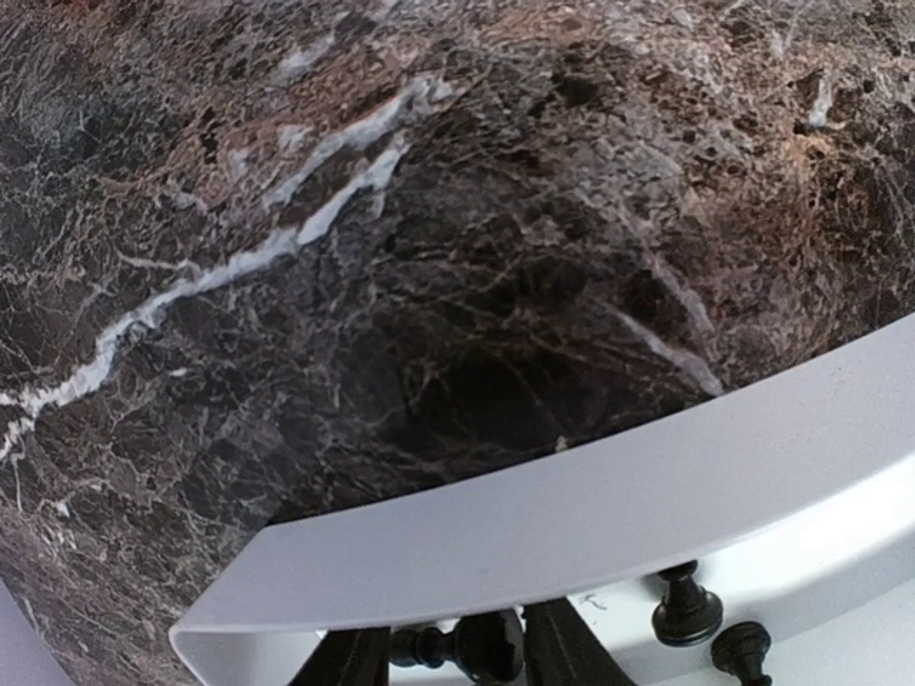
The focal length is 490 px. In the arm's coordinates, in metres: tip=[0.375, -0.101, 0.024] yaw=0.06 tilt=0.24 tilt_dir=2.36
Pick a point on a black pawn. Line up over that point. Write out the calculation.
Black pawn: at (688, 618)
Spot straight below the gripper: (457, 604)
Error right in the image ≈ 0.047 m
Error up in the image ≈ 0.002 m
Image right, in the arm's axes = (cos(yaw), sin(yaw)) = (cos(0.06), sin(0.06)) = (0.998, 0.060)
Image up, in the arm's axes = (-sin(yaw), cos(yaw)) = (-0.060, 0.998)
Move = error right × image right + error up × image up = 0.047 × (0.998, 0.060) + 0.002 × (-0.060, 0.998) = (0.047, 0.005) m
Target = tip + move = (0.375, -0.101) + (0.047, 0.005) = (0.422, -0.096) m
Length of the move = √(0.047² + 0.005²) = 0.047 m
Lined up before moving (within 0.02 m)? 0.047 ≥ 0.02, so no
